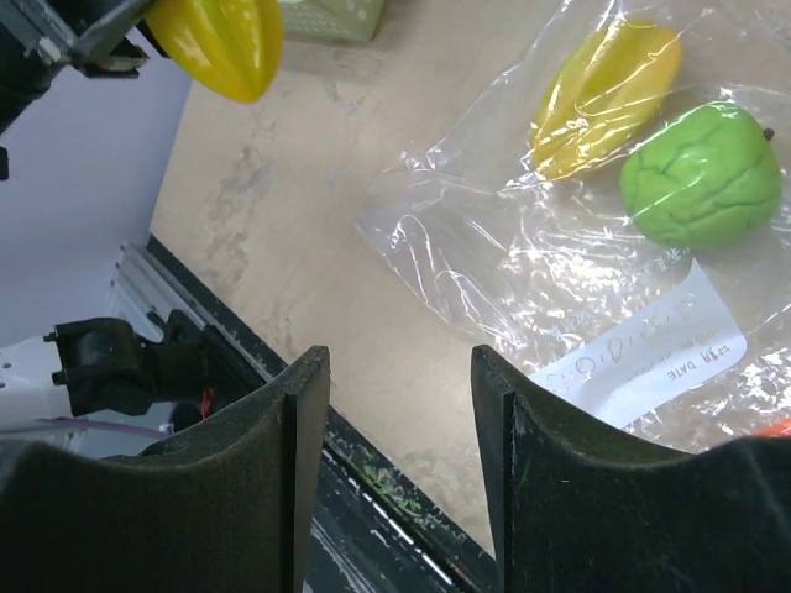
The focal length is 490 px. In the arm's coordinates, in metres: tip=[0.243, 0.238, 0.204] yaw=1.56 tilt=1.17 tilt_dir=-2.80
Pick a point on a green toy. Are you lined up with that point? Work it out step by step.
Green toy: at (703, 173)
Going straight down, the gripper lands at: (558, 362)
Error right in the picture ≈ 0.072 m
Error up in the picture ≈ 0.081 m
Picture right, in the arm's axes = (cos(yaw), sin(yaw)) = (cos(1.56), sin(1.56)) = (0.011, 1.000)
Picture up, in the arm's axes = (-sin(yaw), cos(yaw)) = (-1.000, 0.011)
Move = error right × picture right + error up × picture up = 0.072 × (0.011, 1.000) + 0.081 × (-1.000, 0.011) = (-0.080, 0.073) m
New position = tip + move = (0.243, 0.238) + (-0.080, 0.073) = (0.163, 0.311) m
Distance to move = √((-0.080)² + 0.073²) = 0.108 m
Lined up (within 0.02 m)? 0.108 ≥ 0.02, so no
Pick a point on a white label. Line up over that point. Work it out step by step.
White label: at (643, 358)
Going straight down, the gripper lands at: (558, 362)
Error right in the picture ≈ 0.039 m
Error up in the picture ≈ 0.000 m
Picture right, in the arm's axes = (cos(yaw), sin(yaw)) = (cos(1.56), sin(1.56)) = (0.011, 1.000)
Picture up, in the arm's axes = (-sin(yaw), cos(yaw)) = (-1.000, 0.011)
Move = error right × picture right + error up × picture up = 0.039 × (0.011, 1.000) + 0.000 × (-1.000, 0.011) = (0.000, 0.039) m
New position = tip + move = (0.243, 0.238) + (0.000, 0.039) = (0.243, 0.277) m
Distance to move = √(0.000² + 0.039²) = 0.039 m
Already lined up (within 0.02 m)? 0.039 ≥ 0.02, so no
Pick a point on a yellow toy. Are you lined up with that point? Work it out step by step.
Yellow toy: at (606, 93)
Going straight down, the gripper lands at: (558, 362)
Error right in the picture ≈ 0.031 m
Error up in the picture ≈ 0.139 m
Picture right, in the arm's axes = (cos(yaw), sin(yaw)) = (cos(1.56), sin(1.56)) = (0.011, 1.000)
Picture up, in the arm's axes = (-sin(yaw), cos(yaw)) = (-1.000, 0.011)
Move = error right × picture right + error up × picture up = 0.031 × (0.011, 1.000) + 0.139 × (-1.000, 0.011) = (-0.139, 0.033) m
New position = tip + move = (0.243, 0.238) + (-0.139, 0.033) = (0.104, 0.271) m
Distance to move = √((-0.139)² + 0.033²) = 0.143 m
Lined up (within 0.02 m)? 0.143 ≥ 0.02, so no
